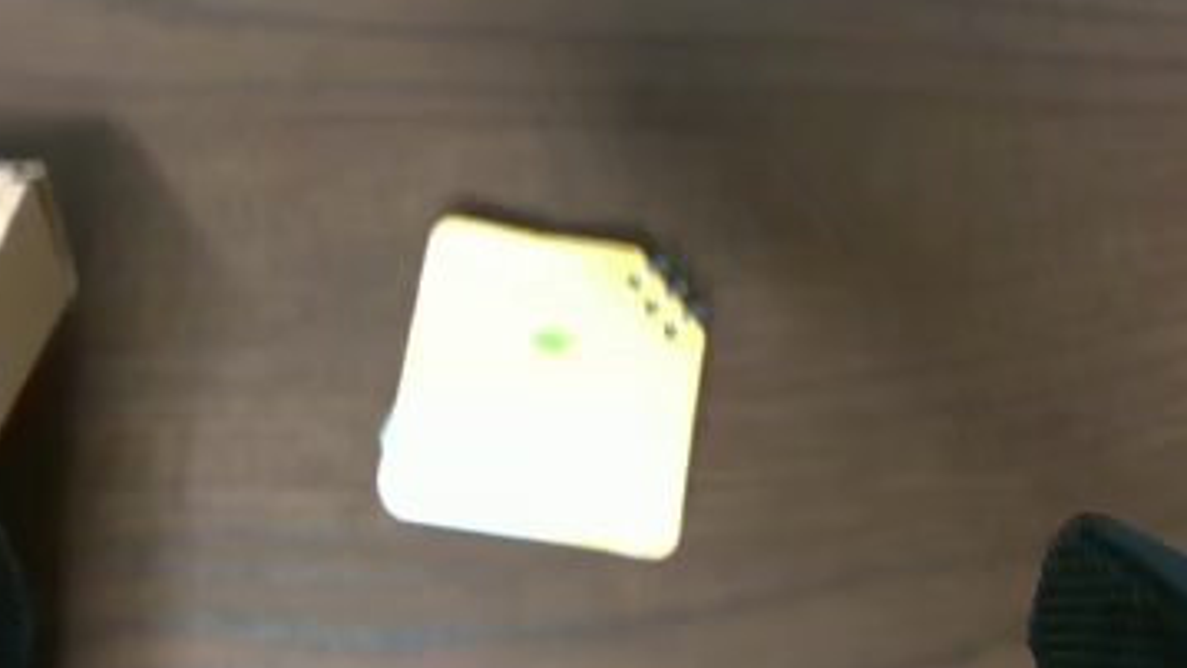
To fit around the yellow notepad at pixel column 553, row 352, the fingers should spread 3 inches.
